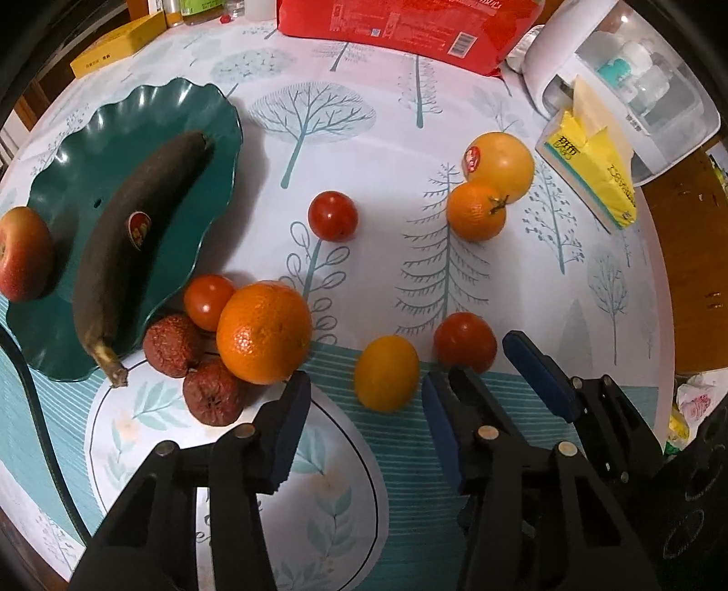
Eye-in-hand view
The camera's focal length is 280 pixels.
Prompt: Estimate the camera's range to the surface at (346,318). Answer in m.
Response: Estimated at 0.150 m.

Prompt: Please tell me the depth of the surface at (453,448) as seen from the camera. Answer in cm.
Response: 7.5 cm.

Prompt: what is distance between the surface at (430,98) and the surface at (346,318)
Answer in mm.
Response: roughly 226 mm

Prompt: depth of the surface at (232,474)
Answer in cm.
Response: That's 5.6 cm.

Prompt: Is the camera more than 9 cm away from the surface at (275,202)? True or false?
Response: true

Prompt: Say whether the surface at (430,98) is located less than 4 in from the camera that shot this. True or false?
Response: false

